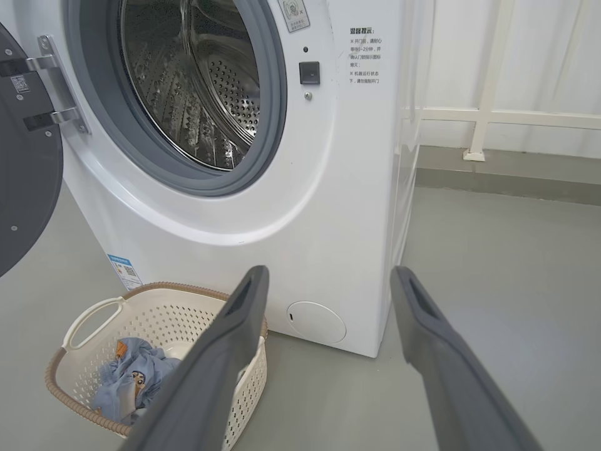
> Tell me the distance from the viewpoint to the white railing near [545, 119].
Around 87.6 centimetres
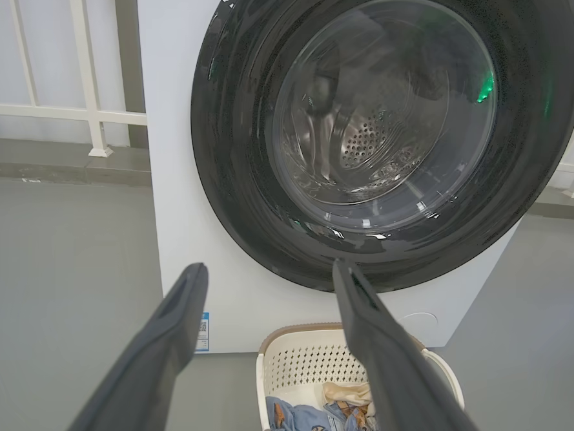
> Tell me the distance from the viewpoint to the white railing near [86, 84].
Around 100.7 centimetres
